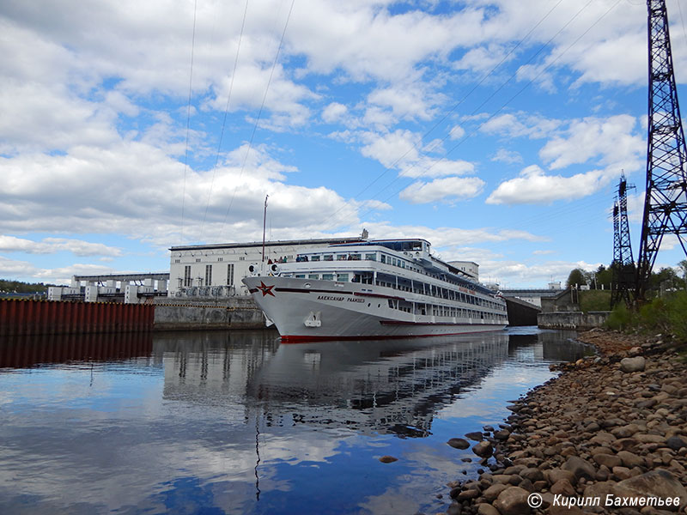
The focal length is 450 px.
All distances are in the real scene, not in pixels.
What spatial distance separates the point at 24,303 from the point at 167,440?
117 feet

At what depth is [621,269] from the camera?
2928 inches

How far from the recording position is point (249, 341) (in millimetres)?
41875

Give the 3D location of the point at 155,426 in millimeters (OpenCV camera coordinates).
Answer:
(-4201, 3778, 9977)

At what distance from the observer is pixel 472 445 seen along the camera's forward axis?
8.97 m

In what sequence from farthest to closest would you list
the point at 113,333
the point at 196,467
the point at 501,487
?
the point at 113,333 → the point at 196,467 → the point at 501,487

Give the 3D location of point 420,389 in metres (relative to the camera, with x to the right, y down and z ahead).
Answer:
(2.69, 4.62, 15.62)

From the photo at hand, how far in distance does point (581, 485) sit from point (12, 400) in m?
14.0

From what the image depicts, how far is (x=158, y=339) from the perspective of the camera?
4078cm

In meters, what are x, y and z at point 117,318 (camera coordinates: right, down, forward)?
(-23.04, 6.25, 45.38)

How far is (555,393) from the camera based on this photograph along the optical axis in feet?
45.5

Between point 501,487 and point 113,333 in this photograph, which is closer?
point 501,487

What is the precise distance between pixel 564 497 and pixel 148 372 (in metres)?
16.9

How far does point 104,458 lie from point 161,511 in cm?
263

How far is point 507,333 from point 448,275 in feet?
88.3

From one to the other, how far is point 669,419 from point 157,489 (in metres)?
8.77

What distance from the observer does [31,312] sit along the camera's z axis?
121ft

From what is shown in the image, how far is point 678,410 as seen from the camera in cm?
858

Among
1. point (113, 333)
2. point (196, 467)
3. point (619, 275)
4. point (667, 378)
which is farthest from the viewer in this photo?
point (619, 275)

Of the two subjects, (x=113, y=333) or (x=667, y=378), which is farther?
(x=113, y=333)

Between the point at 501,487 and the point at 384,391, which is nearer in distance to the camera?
the point at 501,487

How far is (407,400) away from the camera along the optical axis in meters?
13.5

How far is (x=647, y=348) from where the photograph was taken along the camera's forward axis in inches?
811
